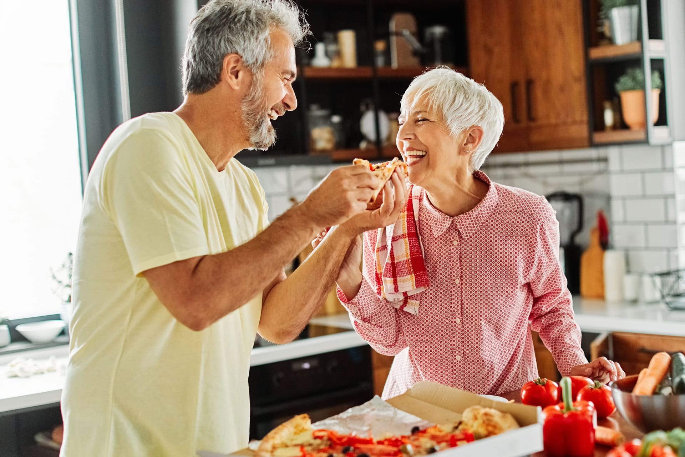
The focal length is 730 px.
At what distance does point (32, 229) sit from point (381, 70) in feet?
6.08

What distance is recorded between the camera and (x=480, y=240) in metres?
1.97

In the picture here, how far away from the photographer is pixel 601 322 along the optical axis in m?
3.13

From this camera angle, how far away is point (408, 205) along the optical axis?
6.88 feet

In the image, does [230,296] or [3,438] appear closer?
[230,296]

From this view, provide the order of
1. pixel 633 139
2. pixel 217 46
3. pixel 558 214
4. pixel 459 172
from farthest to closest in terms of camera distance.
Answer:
1. pixel 558 214
2. pixel 633 139
3. pixel 459 172
4. pixel 217 46

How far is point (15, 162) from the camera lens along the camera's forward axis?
3162mm

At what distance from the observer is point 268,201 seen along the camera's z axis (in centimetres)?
383

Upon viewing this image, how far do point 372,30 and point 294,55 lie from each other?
213 cm

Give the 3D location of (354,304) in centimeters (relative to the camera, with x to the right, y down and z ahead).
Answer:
(3, 20, 191)

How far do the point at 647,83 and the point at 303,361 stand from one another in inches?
75.7

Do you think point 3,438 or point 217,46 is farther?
point 3,438

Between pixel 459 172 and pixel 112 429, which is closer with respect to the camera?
pixel 112 429

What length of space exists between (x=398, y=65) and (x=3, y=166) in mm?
2001

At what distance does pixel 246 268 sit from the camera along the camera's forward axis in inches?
51.9

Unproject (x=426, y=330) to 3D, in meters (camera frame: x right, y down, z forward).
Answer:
(0.22, 0.27, 1.95)

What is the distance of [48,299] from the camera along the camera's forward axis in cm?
324

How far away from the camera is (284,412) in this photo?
304cm

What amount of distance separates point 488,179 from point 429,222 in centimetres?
20

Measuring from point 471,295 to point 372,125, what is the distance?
1.98 meters

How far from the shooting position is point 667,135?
329 cm

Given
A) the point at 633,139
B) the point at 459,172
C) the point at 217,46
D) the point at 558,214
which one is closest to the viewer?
the point at 217,46

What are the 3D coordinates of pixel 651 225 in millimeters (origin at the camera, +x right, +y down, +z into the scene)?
(1484, -13, 3516)
